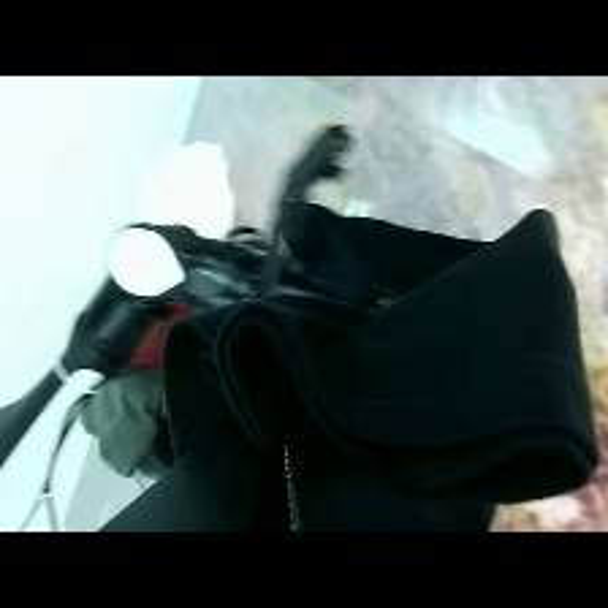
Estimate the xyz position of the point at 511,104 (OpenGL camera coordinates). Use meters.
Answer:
(0.211, 0.199, -0.532)

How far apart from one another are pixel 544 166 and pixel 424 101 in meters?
0.180

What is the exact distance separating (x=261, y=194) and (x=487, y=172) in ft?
1.308

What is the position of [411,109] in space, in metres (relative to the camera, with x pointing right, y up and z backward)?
(0.152, 0.235, -0.642)

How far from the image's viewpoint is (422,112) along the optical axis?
62.7 centimetres

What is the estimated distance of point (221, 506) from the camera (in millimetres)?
129

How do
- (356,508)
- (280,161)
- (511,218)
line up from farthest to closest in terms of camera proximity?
(280,161) > (511,218) > (356,508)

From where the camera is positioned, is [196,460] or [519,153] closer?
[196,460]

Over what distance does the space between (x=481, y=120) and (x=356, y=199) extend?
0.167m

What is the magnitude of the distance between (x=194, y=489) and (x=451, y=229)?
19.09 inches

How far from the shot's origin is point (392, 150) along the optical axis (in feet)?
2.152

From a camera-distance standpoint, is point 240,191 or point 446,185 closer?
point 446,185

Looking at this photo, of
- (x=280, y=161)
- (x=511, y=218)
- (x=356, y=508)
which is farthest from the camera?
(x=280, y=161)

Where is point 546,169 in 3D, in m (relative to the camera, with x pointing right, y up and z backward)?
(0.222, 0.132, -0.490)

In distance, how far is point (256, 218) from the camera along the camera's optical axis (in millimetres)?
878

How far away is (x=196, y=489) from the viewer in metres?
0.135

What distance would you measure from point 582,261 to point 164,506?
0.411 meters

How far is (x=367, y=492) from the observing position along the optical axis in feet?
0.439

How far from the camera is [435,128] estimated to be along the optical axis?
60.7cm

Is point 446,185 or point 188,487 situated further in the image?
point 446,185

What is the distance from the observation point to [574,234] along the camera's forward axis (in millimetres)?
457

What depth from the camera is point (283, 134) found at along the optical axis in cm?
86.4

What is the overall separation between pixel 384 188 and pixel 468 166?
0.364 ft
